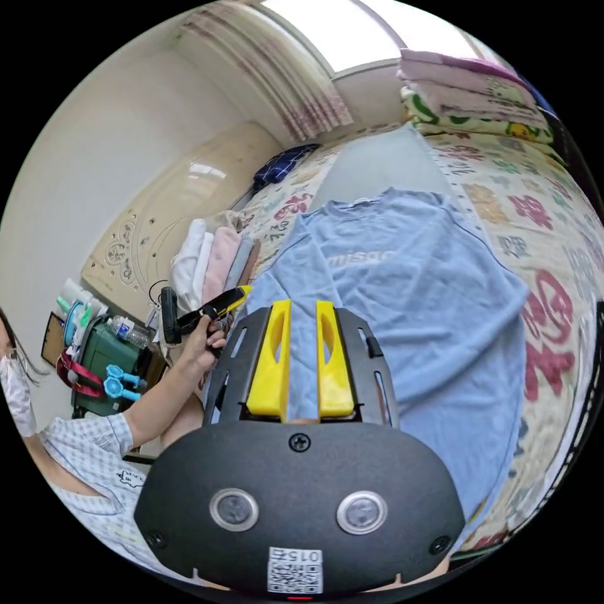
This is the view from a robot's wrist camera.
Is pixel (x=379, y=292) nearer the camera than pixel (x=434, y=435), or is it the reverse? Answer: pixel (x=434, y=435)
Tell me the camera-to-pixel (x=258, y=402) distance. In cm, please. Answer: 6.0cm
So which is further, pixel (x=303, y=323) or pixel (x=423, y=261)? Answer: pixel (x=303, y=323)
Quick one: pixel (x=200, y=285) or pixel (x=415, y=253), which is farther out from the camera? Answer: pixel (x=200, y=285)
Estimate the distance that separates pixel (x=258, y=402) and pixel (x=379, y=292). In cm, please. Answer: 31.3cm
